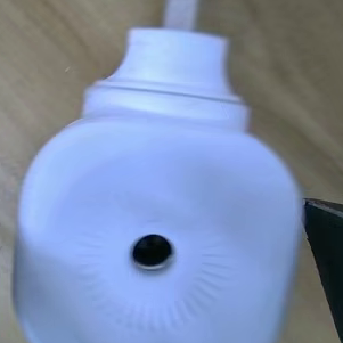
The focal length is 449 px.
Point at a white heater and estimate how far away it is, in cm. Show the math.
Location: (157, 255)
Edge pixels: (39, 152), (300, 194)
Apparent size = sqrt((300 - 39)^2 + (194 - 152)^2) = 264 px
Physical size ≈ 5.3 cm
Depth = focal length * physical size / apparent size = 449 * 5.3 / 264 = 9.0 cm
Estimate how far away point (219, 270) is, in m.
0.090
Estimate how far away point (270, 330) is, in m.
0.092
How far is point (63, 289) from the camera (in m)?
0.091
